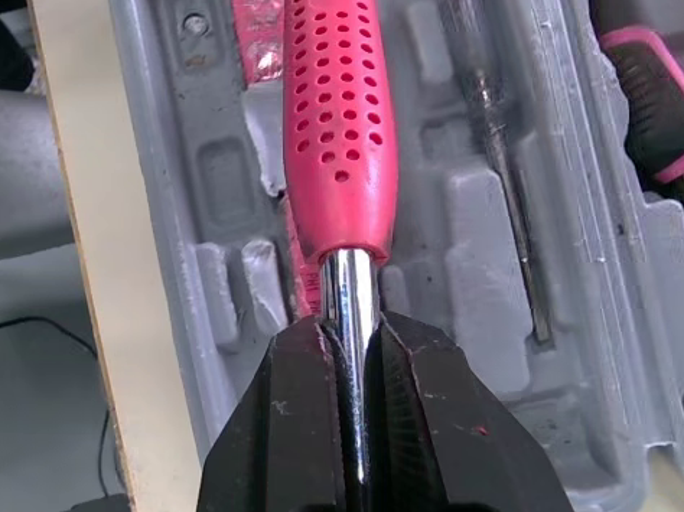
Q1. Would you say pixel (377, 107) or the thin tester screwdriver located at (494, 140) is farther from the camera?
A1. The thin tester screwdriver located at (494, 140) is further away.

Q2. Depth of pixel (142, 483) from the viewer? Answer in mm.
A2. About 180mm from the camera.

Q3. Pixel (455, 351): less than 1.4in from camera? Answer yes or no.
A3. No.

